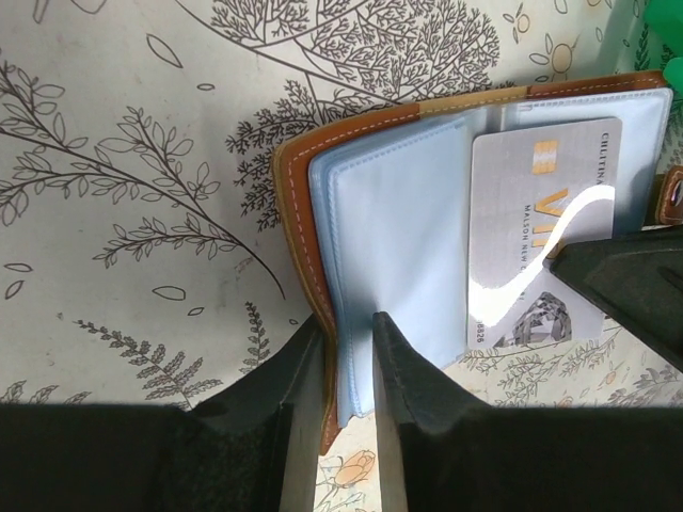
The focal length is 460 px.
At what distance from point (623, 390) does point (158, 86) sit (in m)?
0.323

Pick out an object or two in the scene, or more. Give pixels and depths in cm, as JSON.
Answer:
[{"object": "silver credit card", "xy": [534, 203], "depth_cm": 15.8}, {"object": "pale blue sleeves", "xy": [393, 213], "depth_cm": 13.3}]

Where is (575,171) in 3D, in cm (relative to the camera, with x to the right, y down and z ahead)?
(8.1, -2.9, 15.6)

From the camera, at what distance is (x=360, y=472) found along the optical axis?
0.189 meters

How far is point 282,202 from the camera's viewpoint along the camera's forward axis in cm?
11.4

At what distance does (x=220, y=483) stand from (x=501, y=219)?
13.6 centimetres

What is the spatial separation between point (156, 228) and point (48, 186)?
2.4cm

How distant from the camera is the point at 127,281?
11.7 centimetres

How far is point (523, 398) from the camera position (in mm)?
233

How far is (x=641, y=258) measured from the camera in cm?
15.8

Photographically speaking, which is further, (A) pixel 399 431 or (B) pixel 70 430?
(A) pixel 399 431

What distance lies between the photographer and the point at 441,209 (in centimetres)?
14.6

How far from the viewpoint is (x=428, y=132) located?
0.132 metres

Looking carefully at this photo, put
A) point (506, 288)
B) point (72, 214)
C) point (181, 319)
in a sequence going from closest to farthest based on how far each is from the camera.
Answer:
1. point (72, 214)
2. point (181, 319)
3. point (506, 288)

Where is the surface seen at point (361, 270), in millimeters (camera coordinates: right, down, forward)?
(6, 4, 131)

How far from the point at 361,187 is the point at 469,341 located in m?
0.091

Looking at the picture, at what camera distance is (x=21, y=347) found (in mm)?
110
